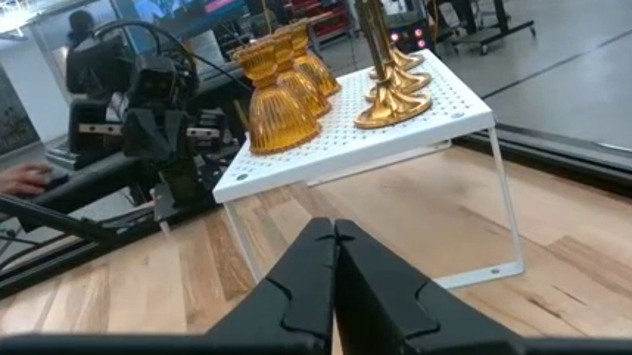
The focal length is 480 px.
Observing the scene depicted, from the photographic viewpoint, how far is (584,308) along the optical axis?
0.339m

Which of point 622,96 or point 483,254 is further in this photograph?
point 622,96

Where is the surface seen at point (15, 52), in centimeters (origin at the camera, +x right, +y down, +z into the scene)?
(-288.4, -120.1, 433.0)

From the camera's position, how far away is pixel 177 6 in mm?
1141

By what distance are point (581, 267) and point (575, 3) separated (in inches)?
225.94

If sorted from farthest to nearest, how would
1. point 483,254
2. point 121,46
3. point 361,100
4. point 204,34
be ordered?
point 204,34, point 121,46, point 361,100, point 483,254

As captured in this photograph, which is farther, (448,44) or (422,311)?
(448,44)

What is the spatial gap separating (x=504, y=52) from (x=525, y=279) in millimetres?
4638

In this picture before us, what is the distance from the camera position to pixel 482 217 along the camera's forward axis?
0.481 m

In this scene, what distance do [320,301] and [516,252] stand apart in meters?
0.366

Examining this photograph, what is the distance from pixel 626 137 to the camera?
94.33 inches

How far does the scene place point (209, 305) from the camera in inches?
19.38

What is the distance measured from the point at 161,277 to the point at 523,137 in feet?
1.536

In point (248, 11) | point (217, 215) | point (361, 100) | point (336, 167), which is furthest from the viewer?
point (248, 11)

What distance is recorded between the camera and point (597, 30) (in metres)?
4.166

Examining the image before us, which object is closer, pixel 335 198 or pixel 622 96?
pixel 335 198

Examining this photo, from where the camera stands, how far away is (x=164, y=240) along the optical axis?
68.5 cm

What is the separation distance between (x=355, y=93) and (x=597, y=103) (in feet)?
9.310

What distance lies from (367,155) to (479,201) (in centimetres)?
20.8

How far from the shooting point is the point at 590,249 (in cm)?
39.1

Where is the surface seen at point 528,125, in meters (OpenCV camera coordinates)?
(1.260, -0.312, 2.905)

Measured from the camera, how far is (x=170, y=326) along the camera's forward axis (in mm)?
482

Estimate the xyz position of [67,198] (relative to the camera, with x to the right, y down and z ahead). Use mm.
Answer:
(-517, 43, 959)
